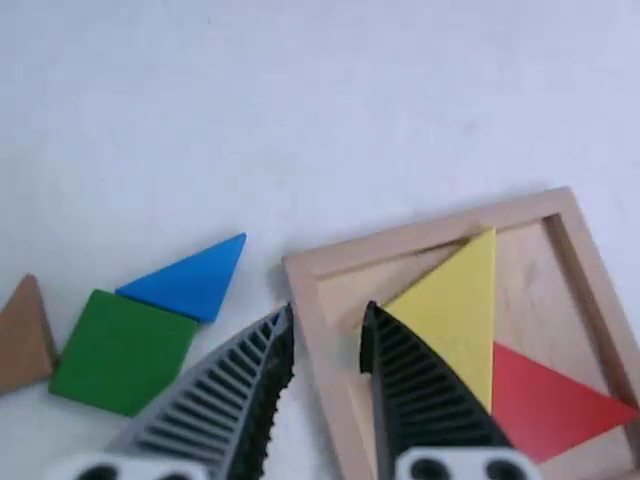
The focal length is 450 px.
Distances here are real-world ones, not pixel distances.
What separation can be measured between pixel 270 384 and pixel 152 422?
0.090 feet

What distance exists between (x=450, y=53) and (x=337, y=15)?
56 millimetres

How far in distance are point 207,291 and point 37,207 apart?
0.073m

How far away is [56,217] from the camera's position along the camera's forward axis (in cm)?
17.1

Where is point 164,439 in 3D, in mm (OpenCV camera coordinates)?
(-28, 36, 82)

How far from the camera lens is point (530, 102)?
21.4 cm

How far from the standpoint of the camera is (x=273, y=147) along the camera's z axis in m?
0.191

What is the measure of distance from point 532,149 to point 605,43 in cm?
7.9

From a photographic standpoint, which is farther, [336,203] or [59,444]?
[336,203]

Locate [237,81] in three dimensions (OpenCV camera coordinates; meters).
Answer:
(-0.036, -0.070, 0.197)

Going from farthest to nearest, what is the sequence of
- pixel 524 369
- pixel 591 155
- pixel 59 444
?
pixel 591 155
pixel 524 369
pixel 59 444

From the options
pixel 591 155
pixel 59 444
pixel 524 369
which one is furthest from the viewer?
pixel 591 155

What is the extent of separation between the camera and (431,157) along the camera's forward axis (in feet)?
0.655

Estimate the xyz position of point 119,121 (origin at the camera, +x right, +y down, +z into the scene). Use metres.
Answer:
(-0.082, -0.049, 0.185)

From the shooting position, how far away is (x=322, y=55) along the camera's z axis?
206mm

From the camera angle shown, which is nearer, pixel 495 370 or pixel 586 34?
pixel 495 370

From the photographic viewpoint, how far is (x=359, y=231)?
0.186 meters

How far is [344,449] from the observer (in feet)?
0.528

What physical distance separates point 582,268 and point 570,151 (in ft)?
0.191

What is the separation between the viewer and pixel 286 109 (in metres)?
0.197

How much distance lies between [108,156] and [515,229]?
170mm

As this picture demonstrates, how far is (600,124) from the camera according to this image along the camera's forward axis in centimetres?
21.6
